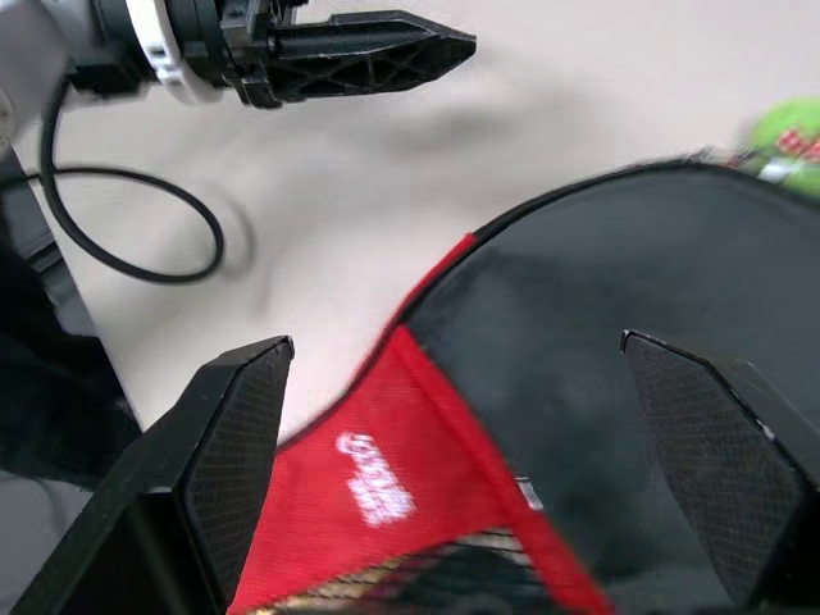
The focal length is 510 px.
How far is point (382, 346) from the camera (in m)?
0.216
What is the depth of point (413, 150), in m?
0.281
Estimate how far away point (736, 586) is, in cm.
6.9
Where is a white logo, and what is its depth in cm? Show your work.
Position in the image: (382, 500)
Edges: (352, 433), (394, 521)
Span in pixels = sqrt((394 - 352)^2 + (521 - 433)^2) = 98 px
Physical span: about 3.5 cm
Distance from the camera = focal length * physical span / span in pixels = 510 * 3.5 / 98 = 18.2 cm
